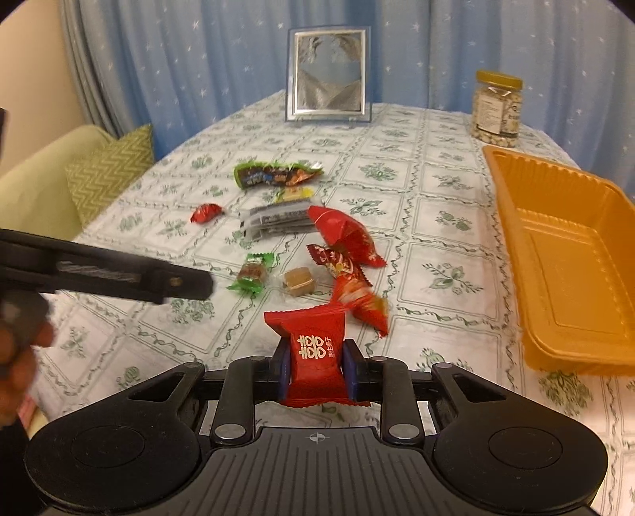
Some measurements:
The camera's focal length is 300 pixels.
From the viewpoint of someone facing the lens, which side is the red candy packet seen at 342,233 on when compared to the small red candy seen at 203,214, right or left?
Left
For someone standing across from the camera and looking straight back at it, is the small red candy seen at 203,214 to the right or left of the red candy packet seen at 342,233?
Right
